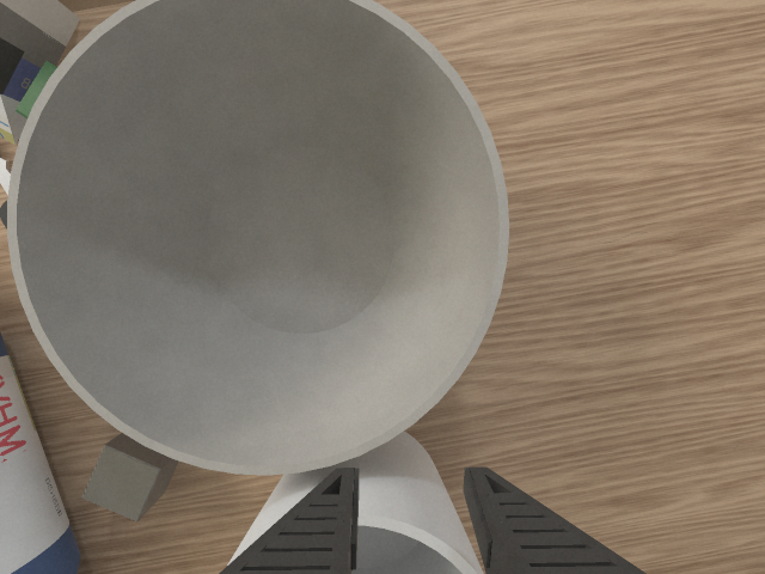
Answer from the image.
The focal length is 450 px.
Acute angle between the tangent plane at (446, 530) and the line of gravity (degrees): 4
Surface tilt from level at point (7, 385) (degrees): 77
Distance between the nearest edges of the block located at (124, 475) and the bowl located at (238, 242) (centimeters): 5
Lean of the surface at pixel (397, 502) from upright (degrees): 3
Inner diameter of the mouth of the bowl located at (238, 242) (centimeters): 15
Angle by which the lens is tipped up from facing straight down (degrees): 4
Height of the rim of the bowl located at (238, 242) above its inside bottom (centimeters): 7
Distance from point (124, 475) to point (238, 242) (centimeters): 11
